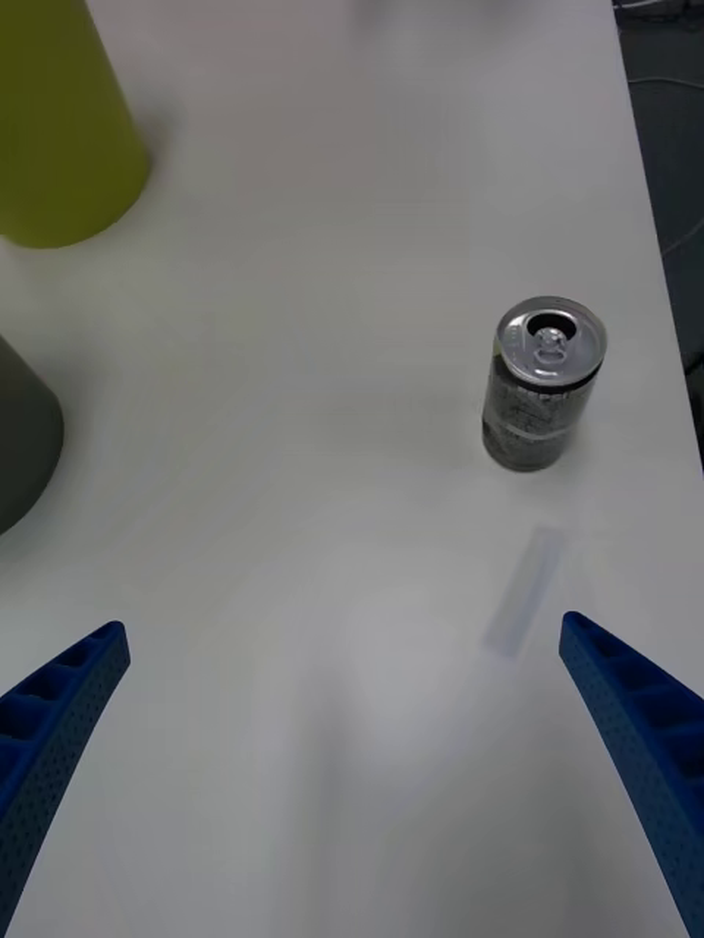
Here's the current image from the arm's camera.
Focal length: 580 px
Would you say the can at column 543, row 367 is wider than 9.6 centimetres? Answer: No
